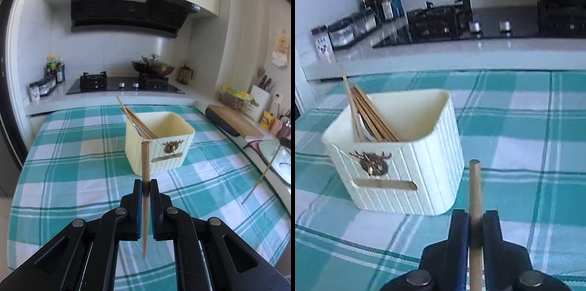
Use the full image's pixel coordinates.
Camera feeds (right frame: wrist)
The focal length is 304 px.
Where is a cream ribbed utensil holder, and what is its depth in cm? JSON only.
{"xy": [419, 162], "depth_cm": 34.4}
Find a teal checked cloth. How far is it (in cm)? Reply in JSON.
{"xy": [576, 172], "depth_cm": 42.8}
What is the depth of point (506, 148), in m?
0.497
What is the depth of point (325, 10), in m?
0.969
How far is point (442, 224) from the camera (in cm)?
38.7
